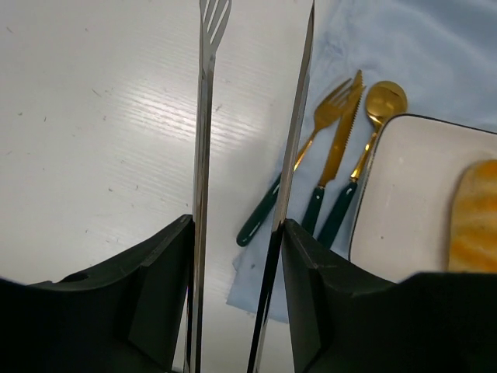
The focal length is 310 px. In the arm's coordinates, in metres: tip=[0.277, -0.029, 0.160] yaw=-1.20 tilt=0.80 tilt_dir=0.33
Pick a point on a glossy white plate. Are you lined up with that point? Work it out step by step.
Glossy white plate: pixel (422, 155)
Going straight down, the gripper lands at: (237, 193)
Gap right in the picture ≈ 0.170 m
Gap up in the picture ≈ 0.037 m
Picture right, in the arm's axes = (cos(yaw), sin(yaw)) = (cos(-1.20), sin(-1.20)) = (0.362, -0.932)
Picture up, in the arm's axes = (-sin(yaw), cos(yaw)) = (0.932, 0.362)
Move = gap right × picture right + gap up × picture up = 0.170 × (0.362, -0.932) + 0.037 × (0.932, 0.362) = (0.096, -0.145) m
Target = tip + move = (0.277, -0.029) + (0.096, -0.145) = (0.373, -0.174) m
Length of the move = √(0.096² + (-0.145)²) = 0.174 m
Lined up (within 0.02 m)? 0.174 ≥ 0.02, so no
